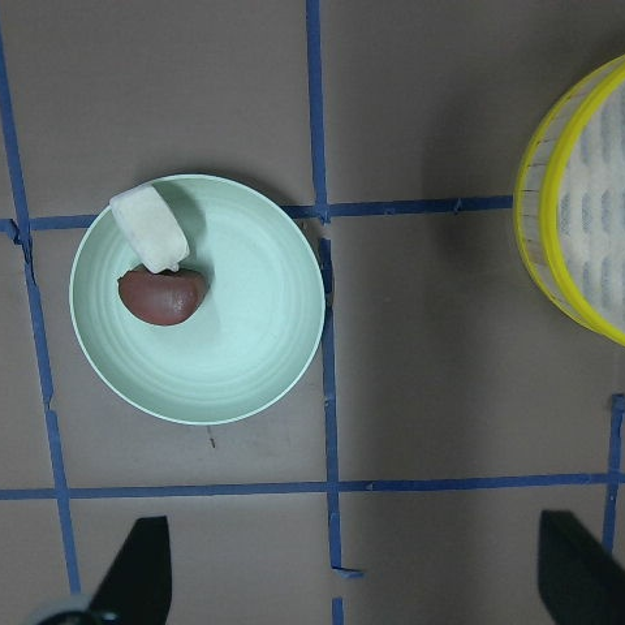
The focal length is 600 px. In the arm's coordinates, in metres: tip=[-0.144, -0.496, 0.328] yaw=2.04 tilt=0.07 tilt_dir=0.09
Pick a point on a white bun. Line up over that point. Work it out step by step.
White bun: at (149, 229)
Where the gripper would land: (331, 311)
Offset right in the image ≈ -0.132 m
Offset up in the image ≈ 0.071 m
Image right, in the arm's axes = (cos(yaw), sin(yaw)) = (cos(2.04), sin(2.04)) = (-0.452, 0.892)
Image up, in the arm's axes = (-sin(yaw), cos(yaw)) = (-0.892, -0.452)
Move = offset right × image right + offset up × image up = -0.132 × (-0.452, 0.892) + 0.071 × (-0.892, -0.452) = (-0.004, -0.150) m
Goal = tip + move = (-0.144, -0.496) + (-0.004, -0.150) = (-0.148, -0.646) m
Distance to move = √((-0.004)² + (-0.150)²) = 0.150 m
Lined up already (within 0.02 m)? 0.150 ≥ 0.02, so no
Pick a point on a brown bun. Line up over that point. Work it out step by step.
Brown bun: at (163, 296)
Where the gripper would land: (331, 311)
Offset right in the image ≈ -0.126 m
Offset up in the image ≈ 0.022 m
Image right, in the arm's axes = (cos(yaw), sin(yaw)) = (cos(2.04), sin(2.04)) = (-0.452, 0.892)
Image up, in the arm's axes = (-sin(yaw), cos(yaw)) = (-0.892, -0.452)
Move = offset right × image right + offset up × image up = -0.126 × (-0.452, 0.892) + 0.022 × (-0.892, -0.452) = (0.037, -0.122) m
Goal = tip + move = (-0.144, -0.496) + (0.037, -0.122) = (-0.107, -0.618) m
Distance to move = √(0.037² + (-0.122)²) = 0.127 m
Lined up already (within 0.02 m)? 0.127 ≥ 0.02, so no
